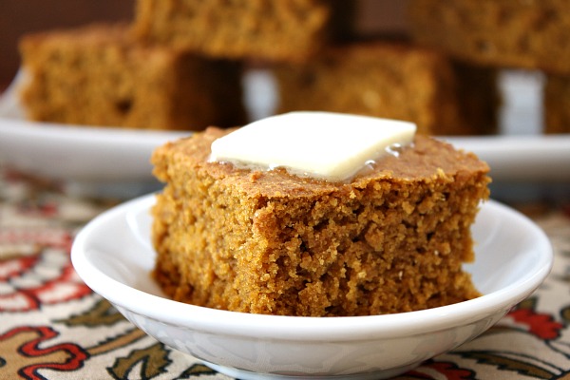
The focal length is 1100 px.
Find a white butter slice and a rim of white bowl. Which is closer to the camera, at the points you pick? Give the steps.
White butter slice: at (313, 143), depth: about 27.1 cm
Rim of white bowl: at (307, 324), depth: about 23.4 cm
Compare the depths: 23.4 < 27.1
Closer to the camera: rim of white bowl
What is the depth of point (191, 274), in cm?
29.1
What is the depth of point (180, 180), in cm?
28.9
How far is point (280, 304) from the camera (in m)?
0.262
